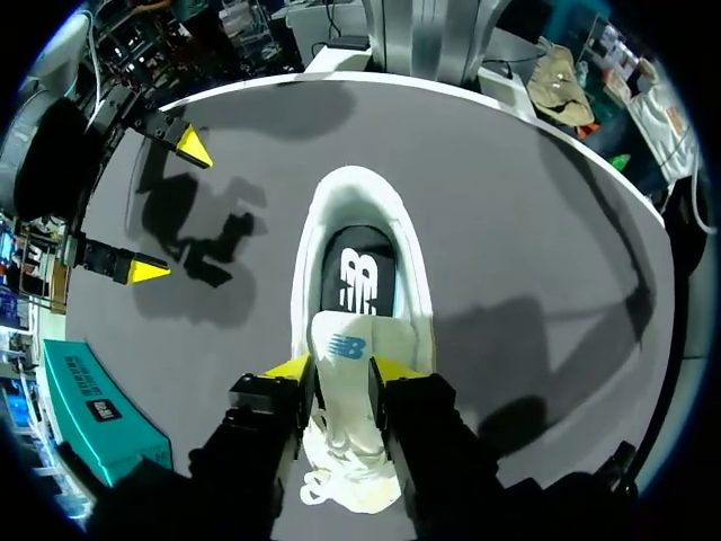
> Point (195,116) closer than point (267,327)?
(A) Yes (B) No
B
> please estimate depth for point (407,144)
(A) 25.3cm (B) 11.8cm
A
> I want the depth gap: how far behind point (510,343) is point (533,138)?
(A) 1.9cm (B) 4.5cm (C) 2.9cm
B
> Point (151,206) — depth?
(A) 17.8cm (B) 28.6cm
B
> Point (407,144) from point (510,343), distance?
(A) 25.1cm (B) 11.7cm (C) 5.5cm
A
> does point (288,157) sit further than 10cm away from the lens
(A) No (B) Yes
B
